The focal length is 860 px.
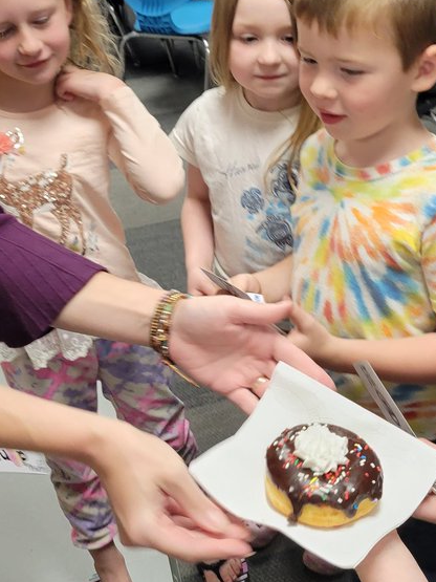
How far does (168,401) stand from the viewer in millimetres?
1721

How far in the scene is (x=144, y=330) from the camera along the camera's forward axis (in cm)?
128

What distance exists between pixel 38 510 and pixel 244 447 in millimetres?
781

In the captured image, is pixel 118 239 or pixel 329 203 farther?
pixel 118 239

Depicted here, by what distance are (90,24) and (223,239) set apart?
51 centimetres

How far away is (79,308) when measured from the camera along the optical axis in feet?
4.16

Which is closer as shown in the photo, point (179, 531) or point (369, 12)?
point (179, 531)

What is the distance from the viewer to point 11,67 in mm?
1535

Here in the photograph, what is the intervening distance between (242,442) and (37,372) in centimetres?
57

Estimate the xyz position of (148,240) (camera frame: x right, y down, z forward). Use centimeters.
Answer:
(-26, -19, 327)

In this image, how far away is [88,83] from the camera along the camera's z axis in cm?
159

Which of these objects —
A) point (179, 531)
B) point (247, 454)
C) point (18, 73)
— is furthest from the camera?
point (18, 73)

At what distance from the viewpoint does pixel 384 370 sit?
1.25 metres

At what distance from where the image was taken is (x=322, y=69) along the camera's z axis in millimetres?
1275

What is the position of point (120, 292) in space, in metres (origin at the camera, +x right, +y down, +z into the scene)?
(-0.14, 0.00, 1.28)

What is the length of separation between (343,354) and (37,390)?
651mm

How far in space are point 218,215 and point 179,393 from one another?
0.91m

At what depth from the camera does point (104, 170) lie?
5.43 ft

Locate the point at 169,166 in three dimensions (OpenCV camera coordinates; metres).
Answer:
(-0.09, -0.24, 1.62)

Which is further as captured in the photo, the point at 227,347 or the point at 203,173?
the point at 203,173

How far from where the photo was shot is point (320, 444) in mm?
1118

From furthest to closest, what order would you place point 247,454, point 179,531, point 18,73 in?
1. point 18,73
2. point 247,454
3. point 179,531

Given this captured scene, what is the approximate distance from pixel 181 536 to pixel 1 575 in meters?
0.82
